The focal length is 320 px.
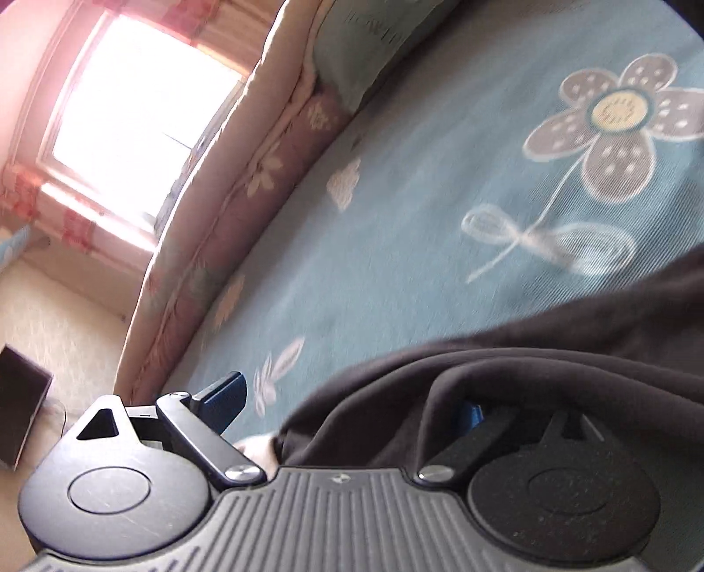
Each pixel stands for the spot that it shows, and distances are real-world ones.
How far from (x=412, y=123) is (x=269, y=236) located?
41.9 centimetres

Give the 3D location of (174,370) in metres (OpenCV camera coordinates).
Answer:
(-0.564, 0.238, 0.988)

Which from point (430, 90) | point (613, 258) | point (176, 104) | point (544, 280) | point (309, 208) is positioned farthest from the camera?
point (176, 104)

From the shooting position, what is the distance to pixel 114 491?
4.3 centimetres

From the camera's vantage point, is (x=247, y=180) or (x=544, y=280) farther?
(x=247, y=180)

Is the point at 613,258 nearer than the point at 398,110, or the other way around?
the point at 613,258

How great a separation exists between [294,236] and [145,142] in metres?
2.347

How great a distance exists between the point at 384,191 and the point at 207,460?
36.3 centimetres

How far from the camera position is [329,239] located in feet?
1.440

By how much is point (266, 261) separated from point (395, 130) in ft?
1.151

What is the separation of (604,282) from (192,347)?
3.141ft

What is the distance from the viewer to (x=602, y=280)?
135mm

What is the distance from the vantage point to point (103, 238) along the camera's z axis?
2.096m

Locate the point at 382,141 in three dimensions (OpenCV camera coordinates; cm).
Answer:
(6.2, -23.7, 45.1)

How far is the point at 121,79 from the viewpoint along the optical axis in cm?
165.3

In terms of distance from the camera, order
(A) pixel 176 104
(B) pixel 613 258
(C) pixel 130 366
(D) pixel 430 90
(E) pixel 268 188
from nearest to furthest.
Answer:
(B) pixel 613 258 → (D) pixel 430 90 → (E) pixel 268 188 → (C) pixel 130 366 → (A) pixel 176 104

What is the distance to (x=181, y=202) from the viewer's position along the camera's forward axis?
73.3 cm

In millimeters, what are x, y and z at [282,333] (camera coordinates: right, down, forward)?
(-77, 44, 424)

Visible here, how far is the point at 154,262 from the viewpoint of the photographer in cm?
81.9

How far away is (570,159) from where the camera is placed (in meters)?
0.180

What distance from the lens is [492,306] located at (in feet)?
0.636

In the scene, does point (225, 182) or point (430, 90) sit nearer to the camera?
point (430, 90)

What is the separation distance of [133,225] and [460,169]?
272.0cm
